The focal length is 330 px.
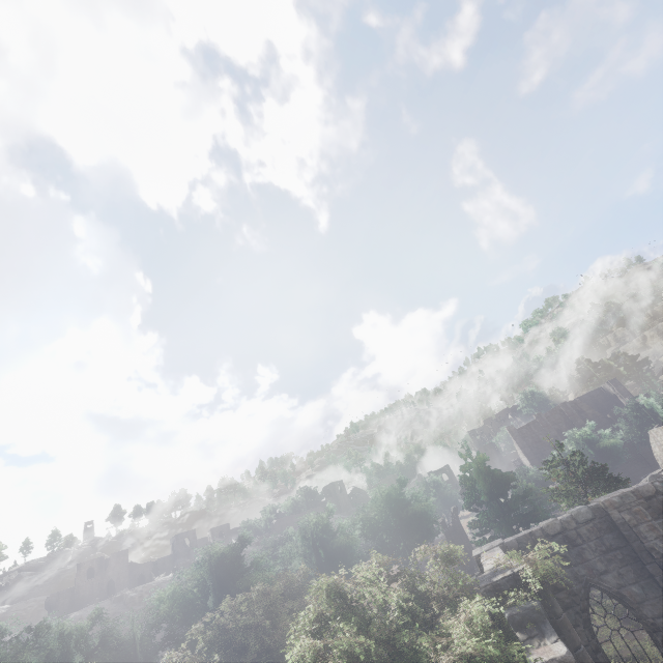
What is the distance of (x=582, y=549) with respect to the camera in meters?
11.8

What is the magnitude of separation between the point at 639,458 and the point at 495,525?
1597 inches

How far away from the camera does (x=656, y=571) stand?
426 inches

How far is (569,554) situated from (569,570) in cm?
48

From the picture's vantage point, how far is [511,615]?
755 cm

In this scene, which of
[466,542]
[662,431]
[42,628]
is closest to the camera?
[42,628]

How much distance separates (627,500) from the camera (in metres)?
11.8

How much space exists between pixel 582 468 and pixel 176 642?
34.4m

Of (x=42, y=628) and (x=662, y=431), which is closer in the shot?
(x=42, y=628)

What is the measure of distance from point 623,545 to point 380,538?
35.0 m

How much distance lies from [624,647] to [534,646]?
770 inches

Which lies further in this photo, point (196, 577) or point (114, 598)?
point (114, 598)

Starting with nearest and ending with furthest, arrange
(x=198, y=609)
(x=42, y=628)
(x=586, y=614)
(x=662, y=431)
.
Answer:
(x=586, y=614), (x=42, y=628), (x=198, y=609), (x=662, y=431)

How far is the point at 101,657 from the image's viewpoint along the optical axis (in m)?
26.4

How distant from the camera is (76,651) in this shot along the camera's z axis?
23344mm

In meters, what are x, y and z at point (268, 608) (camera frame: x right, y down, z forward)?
(-4.12, 18.23, 21.81)

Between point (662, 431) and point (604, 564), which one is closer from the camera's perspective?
point (604, 564)

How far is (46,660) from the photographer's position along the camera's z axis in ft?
79.6

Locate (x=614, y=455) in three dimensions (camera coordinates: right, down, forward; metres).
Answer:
(37.15, 16.23, 43.47)

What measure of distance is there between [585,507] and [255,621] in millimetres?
18654

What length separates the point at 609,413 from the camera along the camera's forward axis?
172 ft

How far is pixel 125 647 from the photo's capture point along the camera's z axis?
27797mm

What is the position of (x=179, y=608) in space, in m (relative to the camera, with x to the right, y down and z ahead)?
(-13.48, 24.62, 29.45)
